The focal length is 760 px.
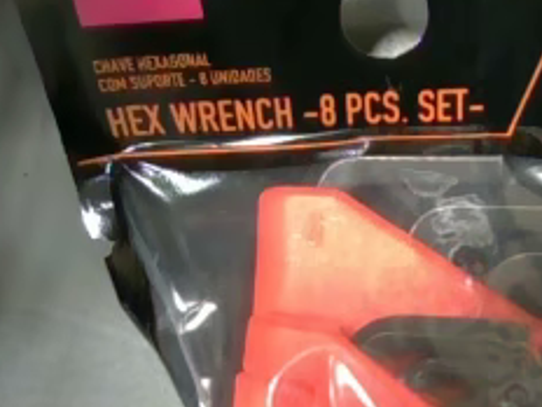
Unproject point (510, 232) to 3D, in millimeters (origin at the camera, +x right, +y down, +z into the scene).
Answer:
(28, 3, 86)

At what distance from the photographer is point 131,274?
0.324 ft

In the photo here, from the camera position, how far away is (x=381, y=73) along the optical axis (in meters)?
0.091

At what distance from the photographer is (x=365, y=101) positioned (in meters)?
0.092

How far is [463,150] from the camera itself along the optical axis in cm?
9.0

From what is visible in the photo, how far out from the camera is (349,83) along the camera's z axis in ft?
0.302

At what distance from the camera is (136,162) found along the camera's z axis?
0.100 m

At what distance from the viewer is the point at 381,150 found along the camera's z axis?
9.2 cm

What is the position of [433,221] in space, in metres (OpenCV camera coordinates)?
(0.019, 0.002, 0.086)

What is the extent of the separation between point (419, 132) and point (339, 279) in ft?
0.069

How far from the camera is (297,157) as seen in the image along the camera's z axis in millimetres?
94

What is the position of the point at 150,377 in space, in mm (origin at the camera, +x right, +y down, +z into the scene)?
(-20, 30, 132)

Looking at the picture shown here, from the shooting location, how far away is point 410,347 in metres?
0.080
